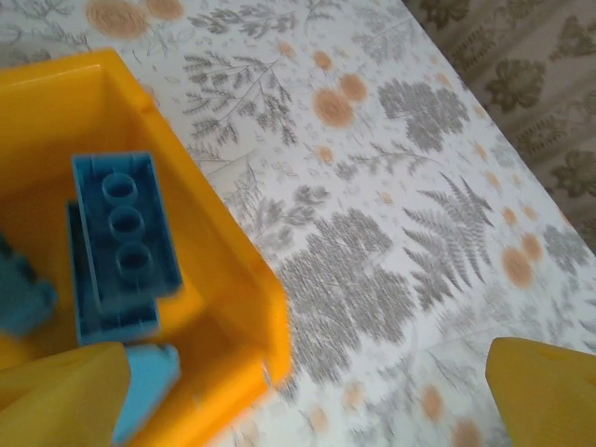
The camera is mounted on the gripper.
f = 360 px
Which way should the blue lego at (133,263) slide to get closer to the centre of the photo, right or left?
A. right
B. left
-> A
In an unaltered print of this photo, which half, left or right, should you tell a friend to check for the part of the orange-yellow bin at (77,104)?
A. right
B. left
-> B
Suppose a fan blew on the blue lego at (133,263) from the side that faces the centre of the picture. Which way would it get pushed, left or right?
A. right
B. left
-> B
